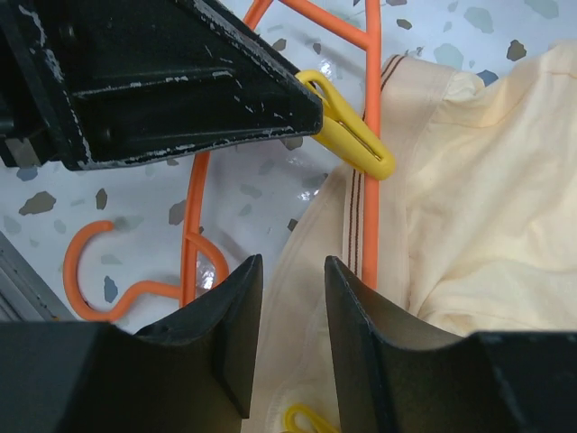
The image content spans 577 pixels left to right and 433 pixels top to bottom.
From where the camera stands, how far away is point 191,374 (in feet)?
0.172

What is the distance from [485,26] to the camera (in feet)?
0.694

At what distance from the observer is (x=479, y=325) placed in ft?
0.524

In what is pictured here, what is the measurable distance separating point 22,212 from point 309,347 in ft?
0.673

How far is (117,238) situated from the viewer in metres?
0.216

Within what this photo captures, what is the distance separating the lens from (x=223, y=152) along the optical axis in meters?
0.218

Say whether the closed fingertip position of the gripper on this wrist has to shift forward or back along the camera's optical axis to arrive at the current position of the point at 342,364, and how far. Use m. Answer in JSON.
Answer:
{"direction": "back", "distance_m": 0.056}

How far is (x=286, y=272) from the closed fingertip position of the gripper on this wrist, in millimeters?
47

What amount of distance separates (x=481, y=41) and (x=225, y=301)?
0.217 metres

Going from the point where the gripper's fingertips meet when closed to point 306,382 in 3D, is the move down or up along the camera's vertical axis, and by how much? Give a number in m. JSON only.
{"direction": "down", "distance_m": 0.062}

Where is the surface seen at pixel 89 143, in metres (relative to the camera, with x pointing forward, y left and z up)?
(0.108, 0.063, 0.024)

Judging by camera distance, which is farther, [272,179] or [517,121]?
[272,179]

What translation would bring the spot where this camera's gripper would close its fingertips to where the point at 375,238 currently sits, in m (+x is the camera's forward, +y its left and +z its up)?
(0.014, -0.038, 0.010)

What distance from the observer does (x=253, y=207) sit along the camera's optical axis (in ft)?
0.683

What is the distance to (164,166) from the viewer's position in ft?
0.728

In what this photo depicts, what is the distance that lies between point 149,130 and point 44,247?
0.514ft

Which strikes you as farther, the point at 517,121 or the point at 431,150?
the point at 431,150

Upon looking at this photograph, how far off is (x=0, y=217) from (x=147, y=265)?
0.113 metres

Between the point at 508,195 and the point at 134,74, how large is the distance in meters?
0.163

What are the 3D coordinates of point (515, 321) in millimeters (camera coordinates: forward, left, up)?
(161, -101, -46)

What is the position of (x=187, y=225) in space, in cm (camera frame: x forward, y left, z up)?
(17.6, 5.4, -0.2)

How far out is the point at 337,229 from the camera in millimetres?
195

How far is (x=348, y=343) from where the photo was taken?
0.082m

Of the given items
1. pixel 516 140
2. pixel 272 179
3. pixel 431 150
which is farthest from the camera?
pixel 272 179

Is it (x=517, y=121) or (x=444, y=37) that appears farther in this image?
(x=444, y=37)

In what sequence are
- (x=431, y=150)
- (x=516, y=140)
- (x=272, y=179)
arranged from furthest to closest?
1. (x=272, y=179)
2. (x=431, y=150)
3. (x=516, y=140)

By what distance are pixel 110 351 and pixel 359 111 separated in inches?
7.90
